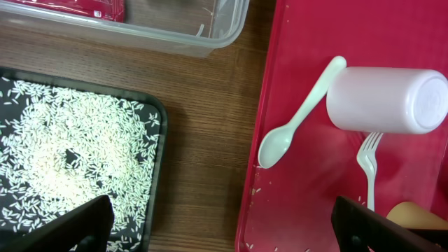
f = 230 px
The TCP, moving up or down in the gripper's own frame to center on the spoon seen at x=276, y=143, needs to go 0.059 m down.
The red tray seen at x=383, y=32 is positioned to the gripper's right.
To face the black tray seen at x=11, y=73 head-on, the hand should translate 0.199 m left and 0.024 m up.
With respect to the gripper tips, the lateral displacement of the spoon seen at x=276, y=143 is 0.059 m right.
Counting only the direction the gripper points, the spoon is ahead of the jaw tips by 0.155 m.
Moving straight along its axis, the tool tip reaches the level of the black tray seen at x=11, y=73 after 0.139 m.
